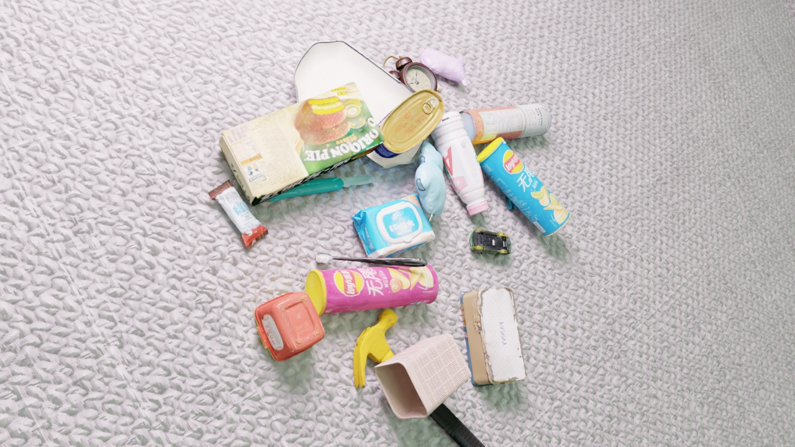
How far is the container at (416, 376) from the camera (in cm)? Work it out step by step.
Opposite edges: (386, 399), (463, 356)
Real span parallel to the image plane ≈ 13.5 cm
Apparent span = √((463 − 386)² + (399 − 356)²) = 88 px
Focal length ≈ 570 px
Distance from the camera = focal length × real span ÷ apparent span = 570 × 13.5 ÷ 88 = 87.4 cm
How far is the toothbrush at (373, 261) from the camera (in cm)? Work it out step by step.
Opposite edges: (315, 258), (426, 262)
Real span parallel to the image plane ≈ 17.8 cm
Apparent span = √((426 − 315)² + (262 − 258)²) = 111 px
Distance from the camera = focal length × real span ÷ apparent span = 570 × 17.8 ÷ 111 = 91.4 cm
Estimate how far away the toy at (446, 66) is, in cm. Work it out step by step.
Opposite edges: (420, 55), (465, 74)
Real span parallel to the image plane ≈ 9.9 cm
Apparent span = √((465 − 420)² + (74 − 55)²) = 49 px
Distance from the camera = focal length × real span ÷ apparent span = 570 × 9.9 ÷ 49 = 115.2 cm
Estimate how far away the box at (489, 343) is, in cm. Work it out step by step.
Opposite edges: (484, 288), (499, 383)
Real span parallel to the image plane ≈ 17.2 cm
Apparent span = √((499 − 484)² + (383 − 288)²) = 96 px
Distance from the camera = focal length × real span ÷ apparent span = 570 × 17.2 ÷ 96 = 102.1 cm
